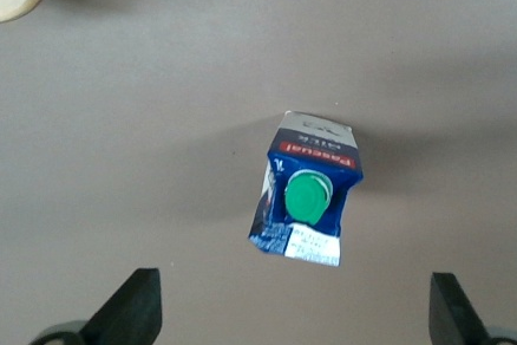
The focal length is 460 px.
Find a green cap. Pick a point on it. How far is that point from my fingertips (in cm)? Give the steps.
Where the fingertips would meet: pixel (296, 297), depth ≈ 16.4 cm
Green cap: pixel (309, 187), depth ≈ 31.4 cm
Forward = object depth - fingertip depth = 31.4 - 16.4 = 15.0 cm
Right of the fingertips ≈ 0.0 cm
Down from the fingertips ≈ -1.9 cm
Total distance = sqrt(forward^2 + right^2 + down^2) = sqrt(15.0^2 + 0.0^2 + (-1.9)^2) = 15.1 cm
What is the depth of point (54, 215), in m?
0.530
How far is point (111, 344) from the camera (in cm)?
11.6
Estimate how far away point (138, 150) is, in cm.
51.7
